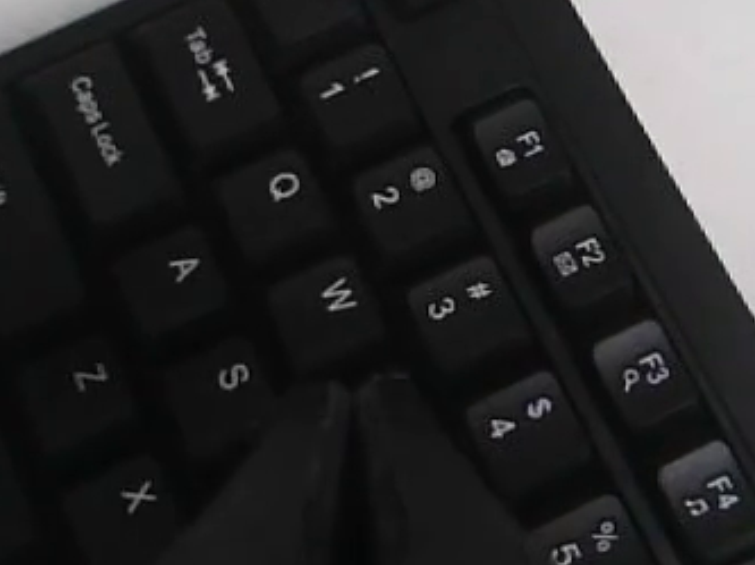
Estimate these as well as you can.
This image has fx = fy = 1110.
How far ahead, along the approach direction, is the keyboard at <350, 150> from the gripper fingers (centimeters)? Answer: 6.4
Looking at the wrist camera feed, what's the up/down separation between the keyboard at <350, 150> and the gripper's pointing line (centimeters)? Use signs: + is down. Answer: -2.1
